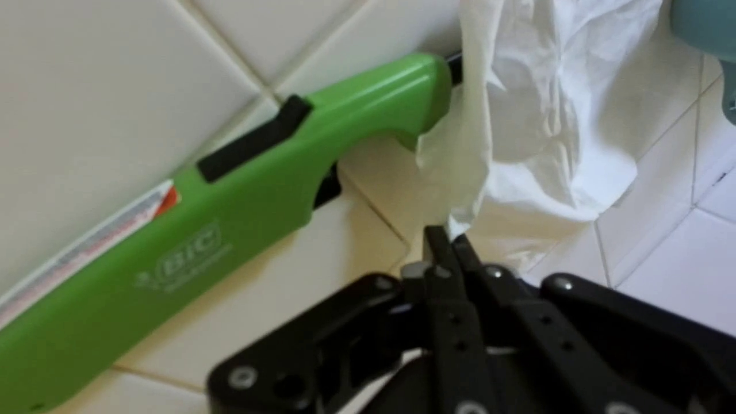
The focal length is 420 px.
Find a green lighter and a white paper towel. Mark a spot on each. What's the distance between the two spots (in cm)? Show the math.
Green lighter: at (241, 190), depth ≈ 12.4 cm
White paper towel: at (551, 115), depth ≈ 16.3 cm
Difference across the image ≈ 11.2 cm
Depth difference = 16.3 - 12.4 = 3.9 cm
Distance = √(difference across the image² + depth difference²) = √(11.2² + 3.9²) = 11.9 cm
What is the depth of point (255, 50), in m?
0.130
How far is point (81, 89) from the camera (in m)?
0.112
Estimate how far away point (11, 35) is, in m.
0.100
